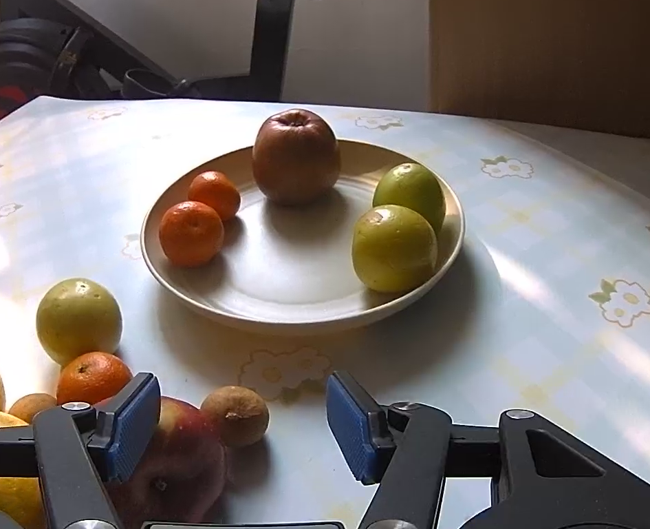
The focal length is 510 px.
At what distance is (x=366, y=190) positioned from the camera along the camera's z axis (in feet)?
1.178

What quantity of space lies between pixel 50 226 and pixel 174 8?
0.941m

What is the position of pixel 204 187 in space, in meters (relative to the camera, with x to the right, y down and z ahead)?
(-0.077, -0.050, 0.320)

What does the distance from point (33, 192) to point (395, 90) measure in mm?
857

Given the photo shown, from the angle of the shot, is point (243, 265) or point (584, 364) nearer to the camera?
point (584, 364)

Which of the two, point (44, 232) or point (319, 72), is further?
point (319, 72)

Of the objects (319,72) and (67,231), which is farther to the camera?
(319,72)

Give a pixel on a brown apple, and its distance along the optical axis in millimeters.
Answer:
[296, 156], 322 millimeters

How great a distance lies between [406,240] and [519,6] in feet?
1.102

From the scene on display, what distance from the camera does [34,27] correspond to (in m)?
0.842

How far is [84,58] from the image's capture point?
882 millimetres

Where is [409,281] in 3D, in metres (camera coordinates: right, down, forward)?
(0.044, 0.009, 0.261)

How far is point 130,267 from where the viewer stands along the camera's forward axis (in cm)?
30.9

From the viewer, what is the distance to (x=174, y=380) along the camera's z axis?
0.778 ft

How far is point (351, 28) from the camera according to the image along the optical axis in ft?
3.332

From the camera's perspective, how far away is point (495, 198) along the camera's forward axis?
0.349 m

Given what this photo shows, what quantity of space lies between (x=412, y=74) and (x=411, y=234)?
90.0 centimetres

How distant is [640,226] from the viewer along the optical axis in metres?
0.310
